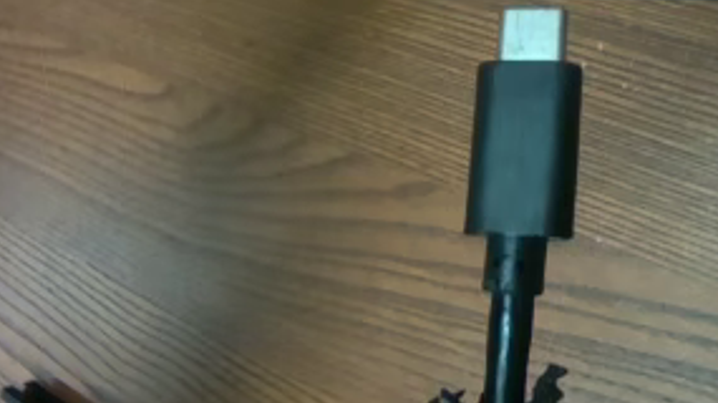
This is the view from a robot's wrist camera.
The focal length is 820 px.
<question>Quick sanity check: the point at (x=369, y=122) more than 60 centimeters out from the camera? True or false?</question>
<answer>False.</answer>
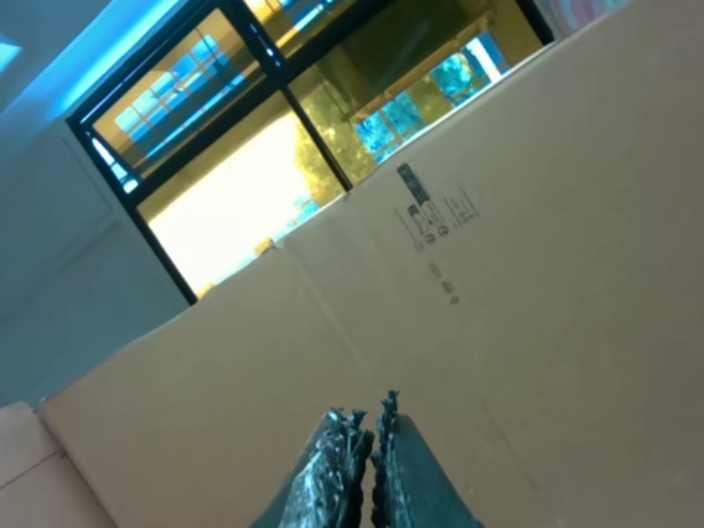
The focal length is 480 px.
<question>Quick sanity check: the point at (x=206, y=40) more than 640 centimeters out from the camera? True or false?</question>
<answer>False.</answer>
